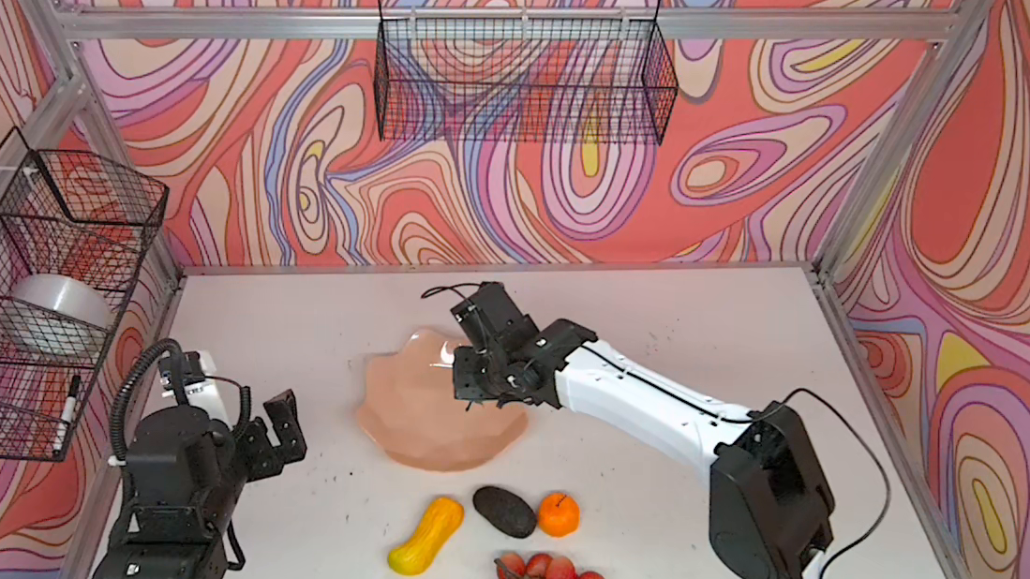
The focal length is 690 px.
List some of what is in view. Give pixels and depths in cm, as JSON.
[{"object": "silver tape roll", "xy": [78, 298], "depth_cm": 75.6}]
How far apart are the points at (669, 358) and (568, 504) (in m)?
0.347
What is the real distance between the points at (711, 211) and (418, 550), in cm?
76.4
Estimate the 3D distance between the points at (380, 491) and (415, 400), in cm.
15.4
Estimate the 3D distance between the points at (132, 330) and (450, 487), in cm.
61.0
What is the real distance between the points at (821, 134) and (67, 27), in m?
1.109
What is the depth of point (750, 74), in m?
1.019
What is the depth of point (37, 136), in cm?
85.9
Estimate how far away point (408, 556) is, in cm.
86.1
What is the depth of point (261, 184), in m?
1.151
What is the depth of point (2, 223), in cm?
76.8
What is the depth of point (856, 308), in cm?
121.2
